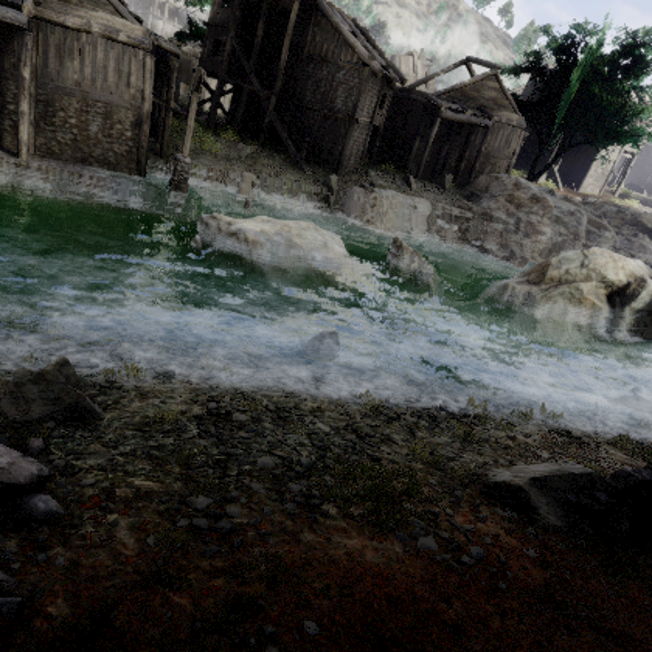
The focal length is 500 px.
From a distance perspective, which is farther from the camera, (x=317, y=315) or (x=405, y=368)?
(x=317, y=315)

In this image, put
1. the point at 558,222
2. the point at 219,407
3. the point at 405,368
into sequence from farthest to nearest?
the point at 558,222 > the point at 405,368 > the point at 219,407

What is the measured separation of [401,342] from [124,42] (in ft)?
58.8

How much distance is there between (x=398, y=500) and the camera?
555 centimetres

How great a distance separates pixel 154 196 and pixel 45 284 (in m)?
11.2

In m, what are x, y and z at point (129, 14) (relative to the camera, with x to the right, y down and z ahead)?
(-8.40, -13.07, 21.72)

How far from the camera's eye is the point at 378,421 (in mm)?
8183

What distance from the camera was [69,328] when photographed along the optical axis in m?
9.78

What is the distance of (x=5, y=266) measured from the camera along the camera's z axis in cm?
1267

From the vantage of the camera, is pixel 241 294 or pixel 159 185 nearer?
pixel 241 294

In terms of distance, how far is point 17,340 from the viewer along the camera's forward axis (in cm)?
820

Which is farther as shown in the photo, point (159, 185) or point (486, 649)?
point (159, 185)

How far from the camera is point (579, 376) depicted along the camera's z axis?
652 inches

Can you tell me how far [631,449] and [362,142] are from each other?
31329mm

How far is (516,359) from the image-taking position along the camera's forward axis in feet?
56.9

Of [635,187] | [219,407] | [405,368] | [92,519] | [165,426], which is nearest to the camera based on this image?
[92,519]

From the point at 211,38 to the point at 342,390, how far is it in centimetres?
3505

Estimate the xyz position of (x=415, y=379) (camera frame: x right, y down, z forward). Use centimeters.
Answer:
(195, 124, 1145)

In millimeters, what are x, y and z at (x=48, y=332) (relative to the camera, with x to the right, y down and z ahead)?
(-5470, 123, 9224)

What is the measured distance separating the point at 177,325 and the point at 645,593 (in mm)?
9761

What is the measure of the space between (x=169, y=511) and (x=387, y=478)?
2.78 m

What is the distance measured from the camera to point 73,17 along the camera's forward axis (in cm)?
2076

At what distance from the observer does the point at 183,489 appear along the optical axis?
4.81 metres
